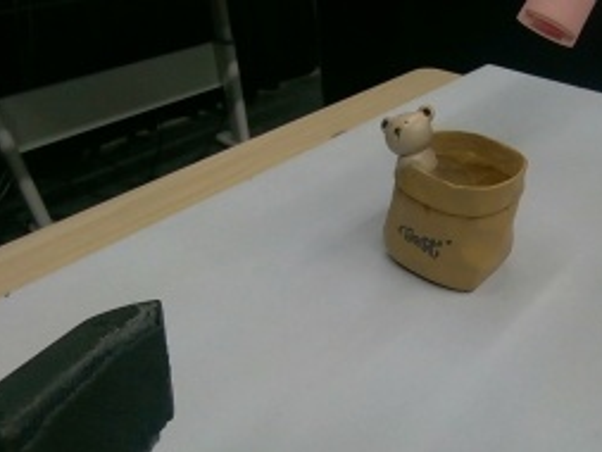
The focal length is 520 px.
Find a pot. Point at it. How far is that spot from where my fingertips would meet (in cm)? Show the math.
Where the fingertips would meet: pixel (420, 319), depth ≈ 11.4 cm
Pot: pixel (455, 220), depth ≈ 29.8 cm
Ahead = object depth - fingertip depth = 29.8 - 11.4 = 18.4 cm
Right of the fingertips ≈ 3.6 cm
Down from the fingertips ≈ -4.5 cm
Straight-line distance = √(ahead² + right² + down²) = √(18.4² + 3.6² + (-4.5)²) = 19.3 cm
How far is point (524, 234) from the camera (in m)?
0.387
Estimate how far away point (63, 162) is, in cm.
188.3
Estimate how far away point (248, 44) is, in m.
1.940
